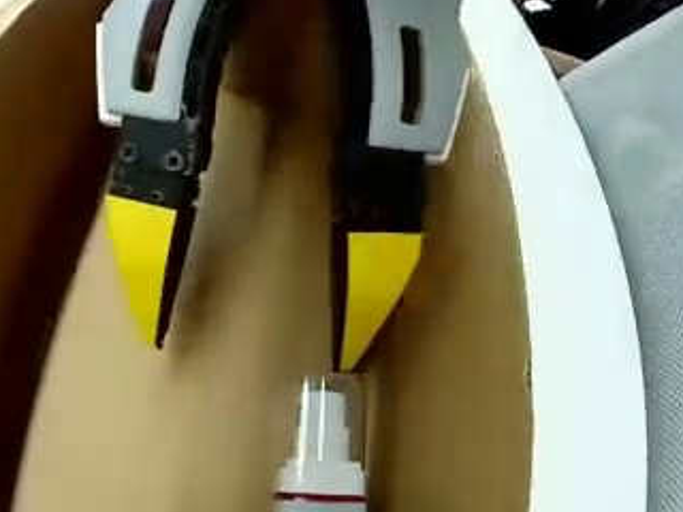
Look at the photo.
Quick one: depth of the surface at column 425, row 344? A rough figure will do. 15 cm.
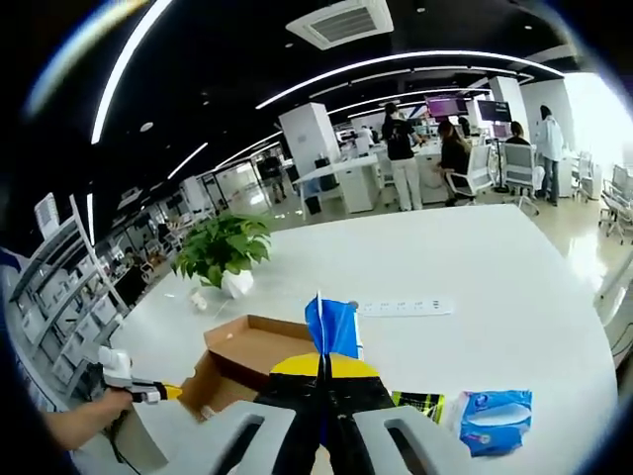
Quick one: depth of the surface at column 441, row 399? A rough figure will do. 25 cm.
